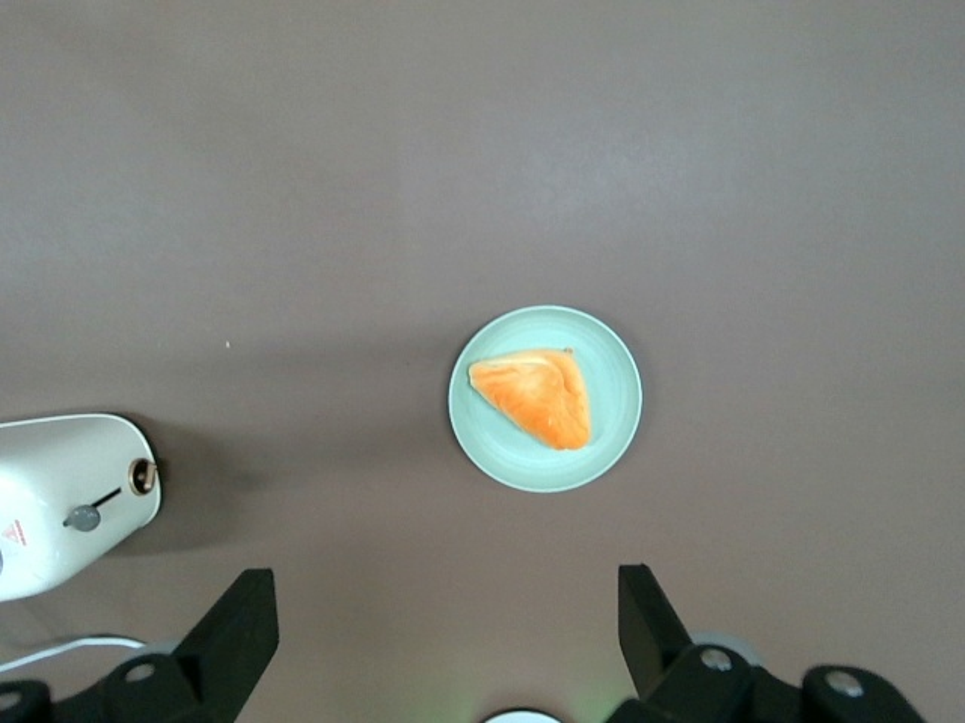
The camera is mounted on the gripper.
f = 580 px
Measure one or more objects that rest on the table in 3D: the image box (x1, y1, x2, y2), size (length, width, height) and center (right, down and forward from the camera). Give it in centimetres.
1. light green plate: [449, 306, 644, 493], [19.9, 19.8, 1.9], [6.8, 4.2, 62.0] cm

